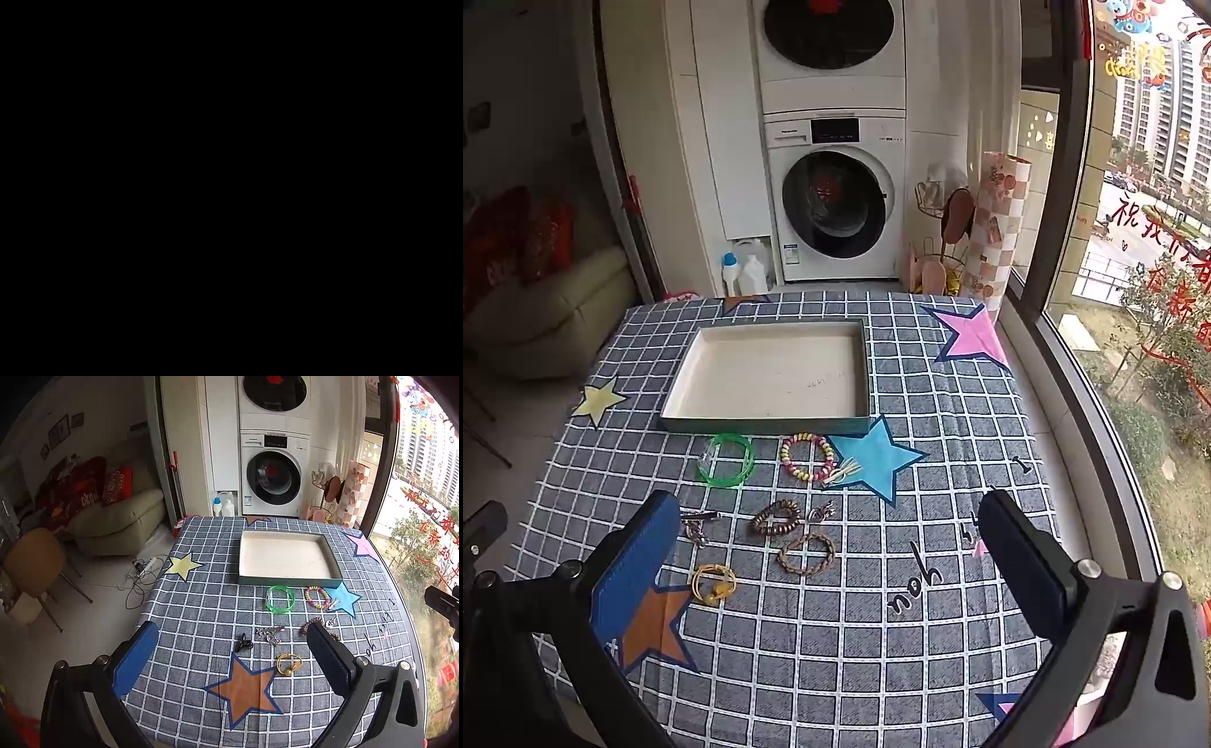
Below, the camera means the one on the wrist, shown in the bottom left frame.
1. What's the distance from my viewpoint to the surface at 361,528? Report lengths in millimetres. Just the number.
1194
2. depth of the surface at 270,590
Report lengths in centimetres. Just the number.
43.4
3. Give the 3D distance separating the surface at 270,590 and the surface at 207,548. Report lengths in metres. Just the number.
0.254
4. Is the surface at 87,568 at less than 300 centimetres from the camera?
yes
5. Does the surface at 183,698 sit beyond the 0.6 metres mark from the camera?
no
